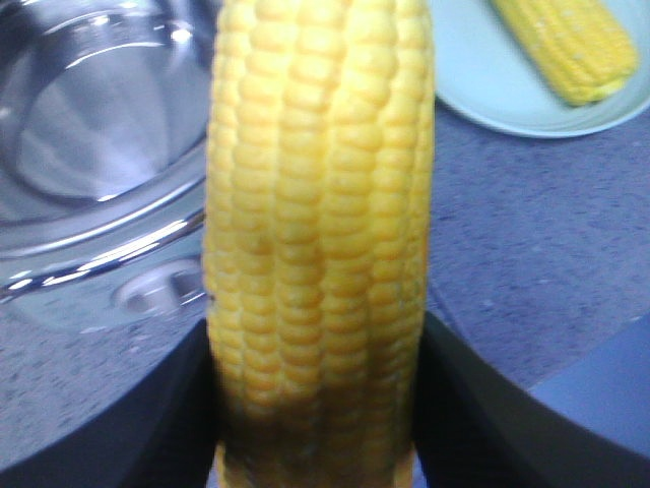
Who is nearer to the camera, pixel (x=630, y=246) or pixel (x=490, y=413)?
pixel (x=490, y=413)
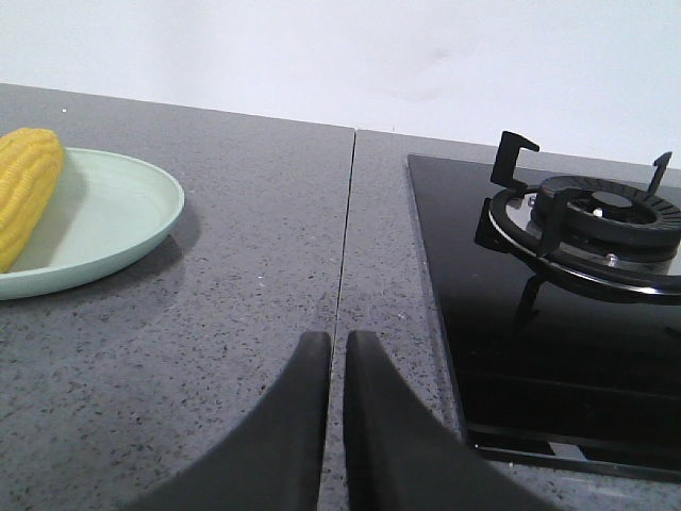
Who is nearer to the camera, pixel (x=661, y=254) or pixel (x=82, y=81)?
pixel (x=661, y=254)
